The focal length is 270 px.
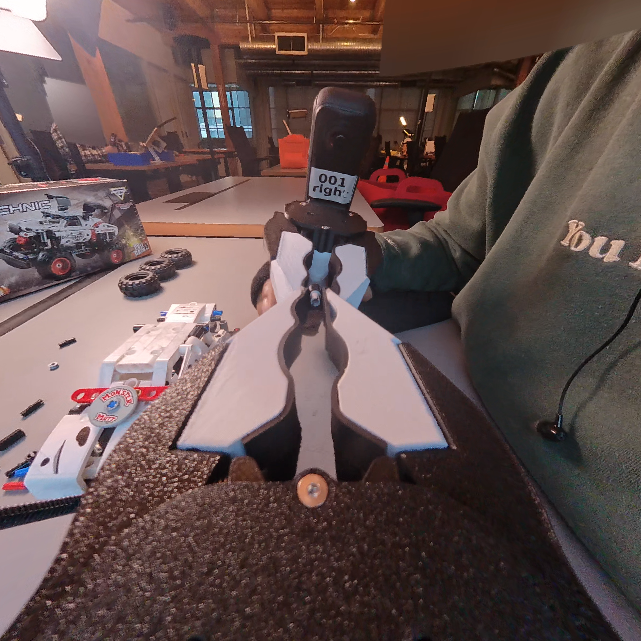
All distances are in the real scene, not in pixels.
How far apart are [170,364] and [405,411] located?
0.178 metres

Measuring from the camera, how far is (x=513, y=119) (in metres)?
0.252

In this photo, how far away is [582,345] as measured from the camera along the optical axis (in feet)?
0.583

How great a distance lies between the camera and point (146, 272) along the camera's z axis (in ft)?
1.424

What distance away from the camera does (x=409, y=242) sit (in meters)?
0.350

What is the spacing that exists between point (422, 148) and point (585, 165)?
5.798 m

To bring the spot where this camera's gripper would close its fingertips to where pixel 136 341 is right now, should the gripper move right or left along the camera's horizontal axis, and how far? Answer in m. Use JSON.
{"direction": "left", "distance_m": 0.144}

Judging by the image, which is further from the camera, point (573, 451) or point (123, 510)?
point (573, 451)

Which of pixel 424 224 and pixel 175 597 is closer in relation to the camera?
pixel 175 597

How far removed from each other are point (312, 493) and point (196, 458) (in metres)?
0.028

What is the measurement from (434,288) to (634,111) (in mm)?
244

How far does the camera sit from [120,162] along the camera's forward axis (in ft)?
8.434

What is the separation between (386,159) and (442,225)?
494.1 cm

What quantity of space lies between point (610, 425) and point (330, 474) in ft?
0.579

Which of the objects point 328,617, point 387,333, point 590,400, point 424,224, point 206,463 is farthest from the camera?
point 424,224

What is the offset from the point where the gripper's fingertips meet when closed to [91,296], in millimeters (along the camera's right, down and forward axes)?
(-358, -23, 269)

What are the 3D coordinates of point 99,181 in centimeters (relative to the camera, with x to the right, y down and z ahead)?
(-38.3, -24.1, 46.7)

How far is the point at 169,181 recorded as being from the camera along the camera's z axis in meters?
3.296

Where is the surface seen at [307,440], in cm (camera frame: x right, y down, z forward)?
(-1.1, 9.8, 22.0)

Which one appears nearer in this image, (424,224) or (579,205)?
(579,205)

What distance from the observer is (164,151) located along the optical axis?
307.6 centimetres

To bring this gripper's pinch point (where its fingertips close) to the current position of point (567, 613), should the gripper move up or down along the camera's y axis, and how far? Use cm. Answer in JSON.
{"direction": "down", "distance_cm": 5.9}

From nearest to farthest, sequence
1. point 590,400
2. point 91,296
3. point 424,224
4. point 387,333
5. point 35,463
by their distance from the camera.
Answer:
point 387,333, point 35,463, point 590,400, point 424,224, point 91,296

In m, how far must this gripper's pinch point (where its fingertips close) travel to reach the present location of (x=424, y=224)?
0.305

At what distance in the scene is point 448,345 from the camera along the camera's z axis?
32.7cm

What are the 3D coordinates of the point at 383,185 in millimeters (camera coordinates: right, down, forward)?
(283, -606, 1208)

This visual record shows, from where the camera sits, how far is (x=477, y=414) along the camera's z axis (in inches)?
2.81
